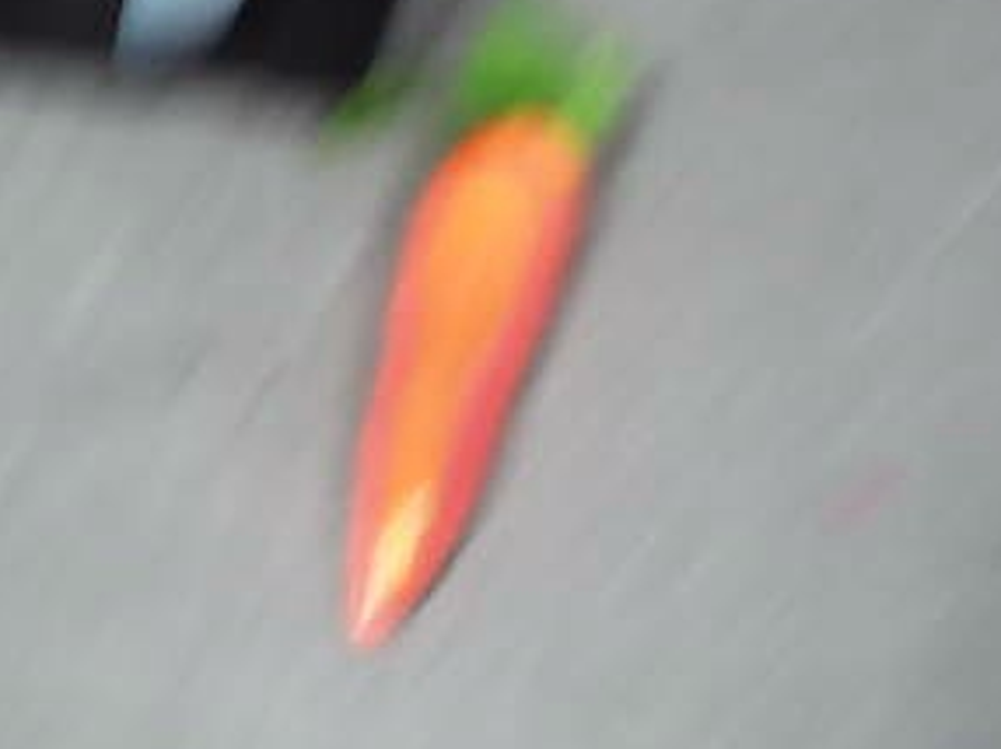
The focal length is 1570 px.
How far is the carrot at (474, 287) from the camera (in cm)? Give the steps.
Real size ≈ 17.6 cm
Edge pixels: (356, 641), (558, 37)
Size in the image = √((558 - 356)² + (641 - 37)²) = 637 px
Depth = focal length · real size / size in the image = 1570 · 17.6 / 637 = 43.4 cm
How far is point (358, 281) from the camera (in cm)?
45.4
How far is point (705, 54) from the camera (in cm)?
46.8
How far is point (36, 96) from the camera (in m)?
0.510
